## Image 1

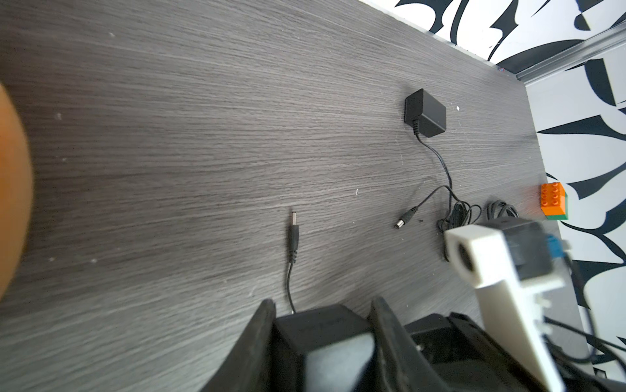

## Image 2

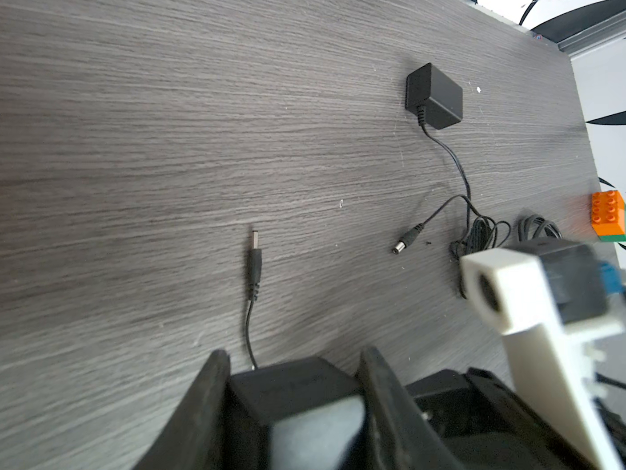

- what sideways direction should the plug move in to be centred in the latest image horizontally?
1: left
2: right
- 1
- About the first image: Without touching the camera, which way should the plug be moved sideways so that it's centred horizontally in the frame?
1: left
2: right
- 1
